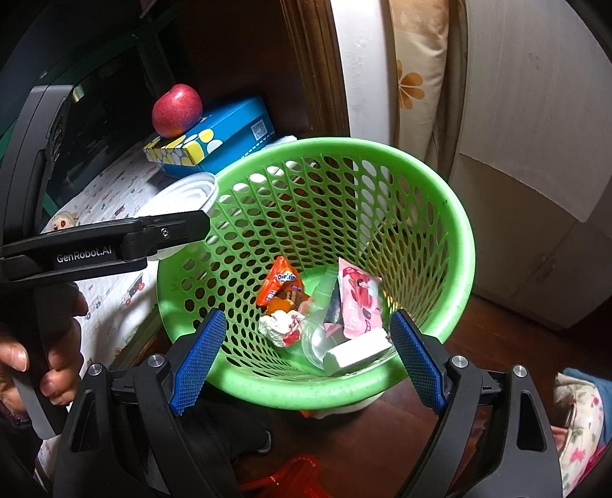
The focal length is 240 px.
**Question:** Looking at this photo, what's the depth of the point at 212,298? Use meters. Just the number.
**Answer:** 0.250

**Question:** Say how far the point at 276,177 is from the point at 152,371. Use meters. Just the number.
**Answer:** 0.259

**Question:** Using depth, how far is the point at 138,336 from the point at 212,298? Use meters. Just the number.
**Answer:** 0.111

**Question:** Depth of the point at 276,177 from the viewer? Use meters. Just the number.
**Answer:** 0.285

**Question:** For the point at 138,336 and the point at 152,371, how much farther from the camera is the first? Use meters. Just the number.
**Answer:** 0.156

**Question:** depth check: the point at 303,329 vs the point at 369,378, which is farther
**Answer:** point at 303,329

